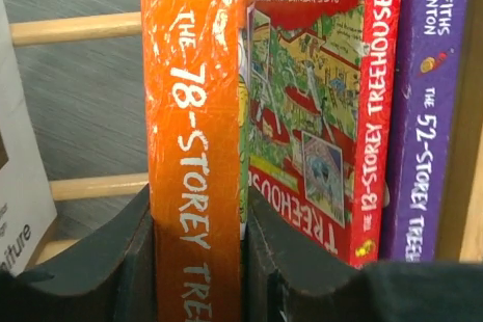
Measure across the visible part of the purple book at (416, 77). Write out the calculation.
Physical span ≈ 2.3 cm
Edges: (395, 75), (456, 81)
Span in the image = √((456 - 395)² + (81 - 75)²) = 61 px
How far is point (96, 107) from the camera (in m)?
0.405
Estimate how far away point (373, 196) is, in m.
0.195
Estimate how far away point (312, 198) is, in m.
0.233
